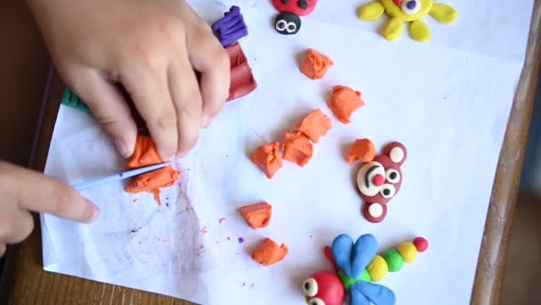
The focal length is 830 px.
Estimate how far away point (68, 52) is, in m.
0.426
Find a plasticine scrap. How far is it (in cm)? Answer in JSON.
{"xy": [151, 177], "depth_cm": 45.0}
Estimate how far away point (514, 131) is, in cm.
46.5
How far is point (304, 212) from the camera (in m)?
0.459
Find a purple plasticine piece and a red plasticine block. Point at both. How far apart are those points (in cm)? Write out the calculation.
Purple plasticine piece: at (230, 27), depth ≈ 46.8 cm
Red plasticine block: at (239, 73), depth ≈ 46.4 cm
Gap across the image ≈ 2.7 cm
Depth gap = 46.8 - 46.4 = 0.4 cm
Distance = √(gap across the image² + depth gap²) = √(2.7² + 0.4²) = 2.7 cm
